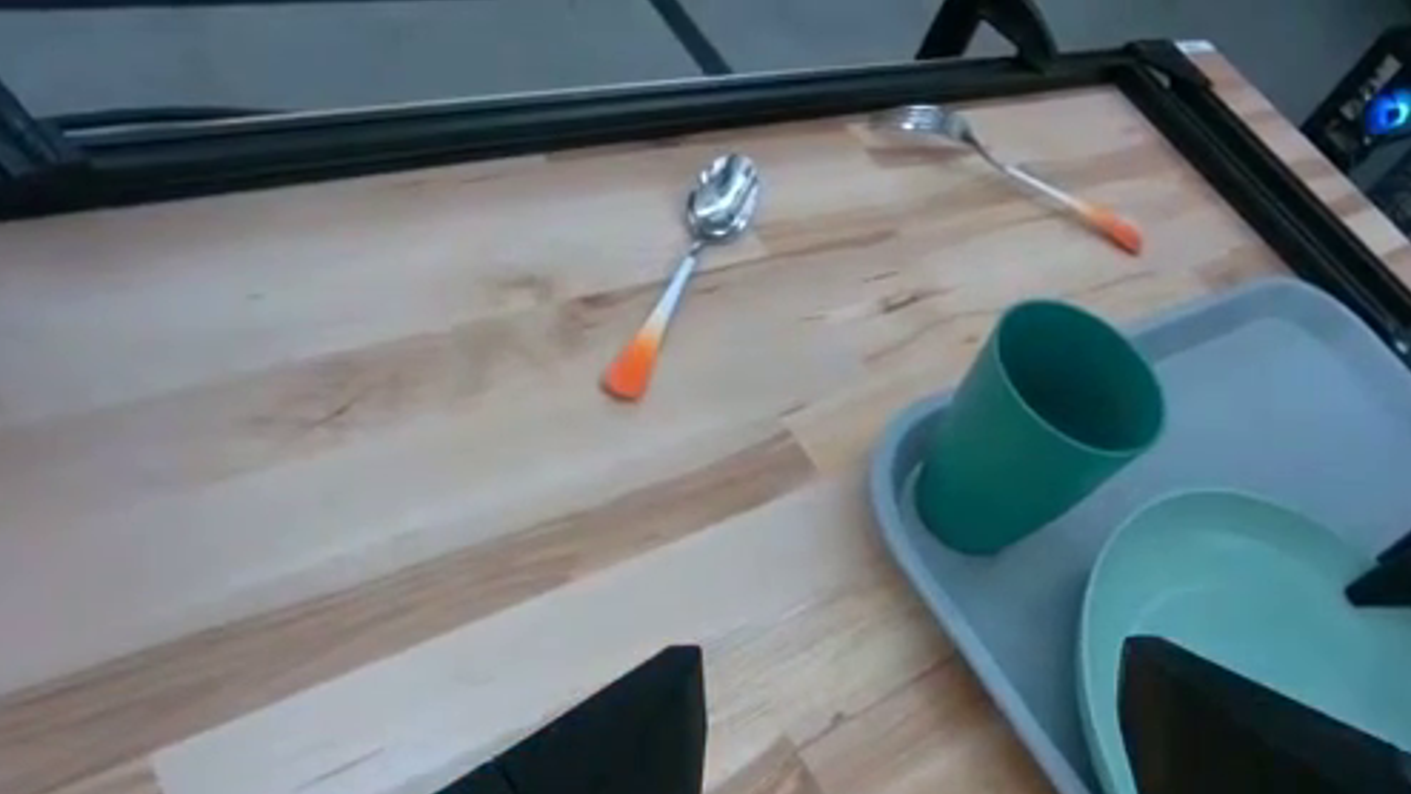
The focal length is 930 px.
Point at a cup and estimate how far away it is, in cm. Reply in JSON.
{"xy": [1035, 472], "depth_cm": 35.6}
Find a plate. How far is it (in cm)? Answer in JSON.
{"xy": [1221, 572], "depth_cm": 46.7}
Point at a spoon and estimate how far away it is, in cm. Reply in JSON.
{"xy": [724, 195], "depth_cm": 48.3}
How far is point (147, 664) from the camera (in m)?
0.29
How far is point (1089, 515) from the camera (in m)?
0.47
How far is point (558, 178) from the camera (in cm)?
47.0
